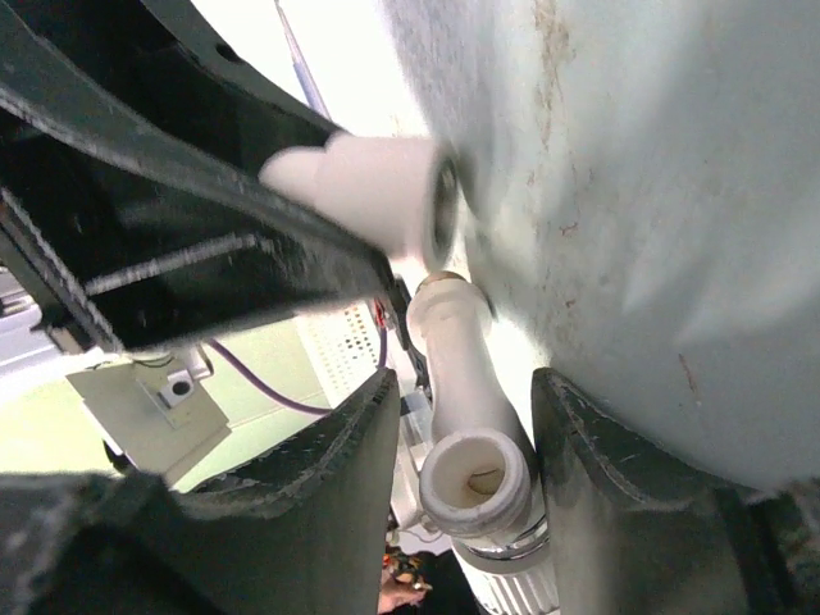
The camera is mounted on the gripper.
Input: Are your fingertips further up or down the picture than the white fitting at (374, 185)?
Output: down
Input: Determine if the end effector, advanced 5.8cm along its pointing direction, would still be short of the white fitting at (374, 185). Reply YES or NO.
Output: NO
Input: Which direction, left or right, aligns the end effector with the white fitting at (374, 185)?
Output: left
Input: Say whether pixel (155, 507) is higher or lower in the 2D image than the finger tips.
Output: lower
